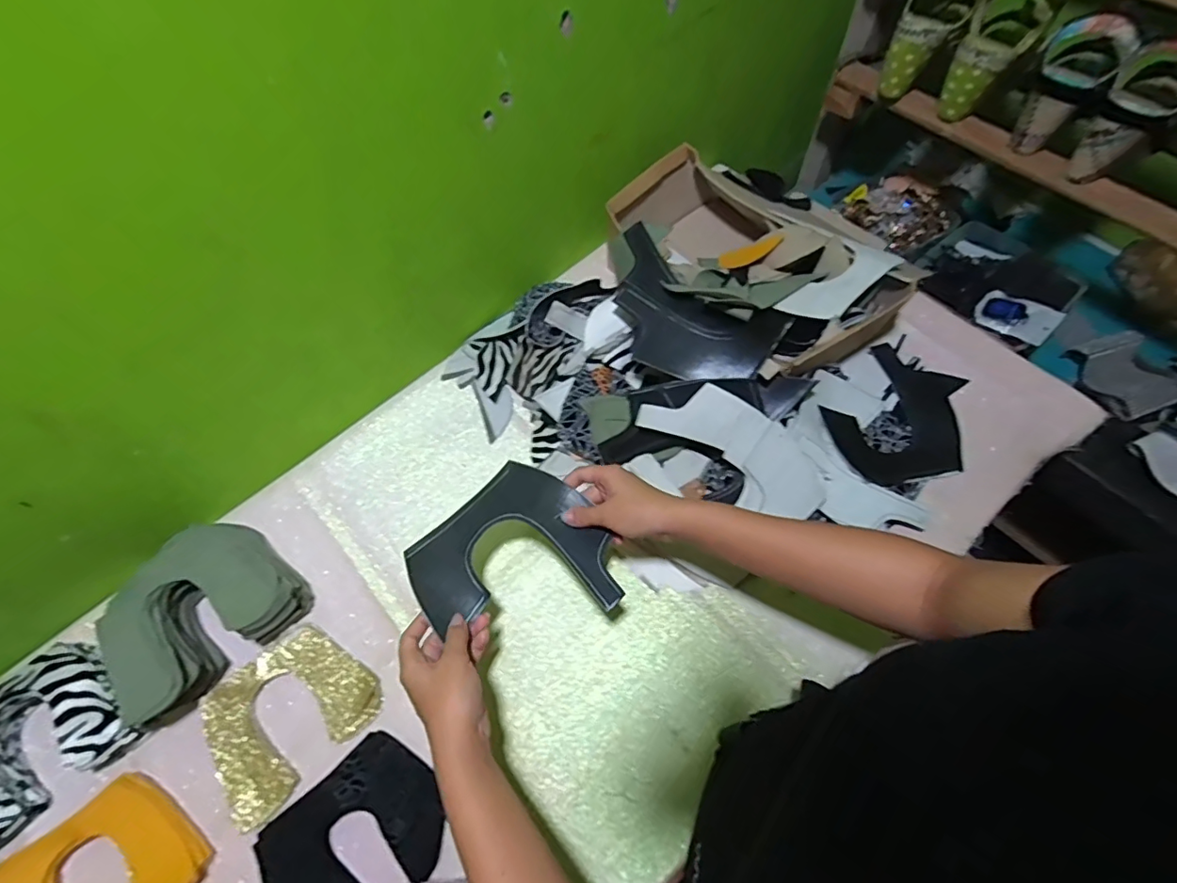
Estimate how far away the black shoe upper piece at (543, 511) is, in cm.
49.7
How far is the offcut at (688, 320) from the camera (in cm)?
60.8
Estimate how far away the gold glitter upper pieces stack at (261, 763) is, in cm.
53.8
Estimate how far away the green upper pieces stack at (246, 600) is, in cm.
55.6
